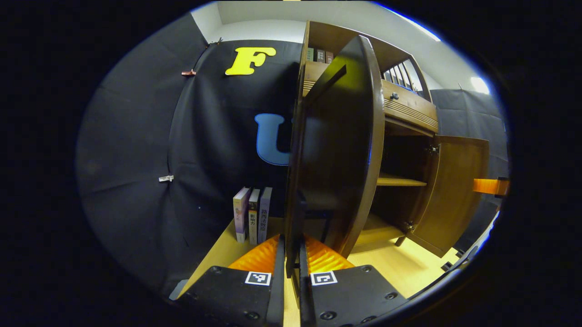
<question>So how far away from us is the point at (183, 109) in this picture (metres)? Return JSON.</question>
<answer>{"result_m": 0.647}</answer>
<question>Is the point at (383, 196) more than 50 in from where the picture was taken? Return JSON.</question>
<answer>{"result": false}</answer>
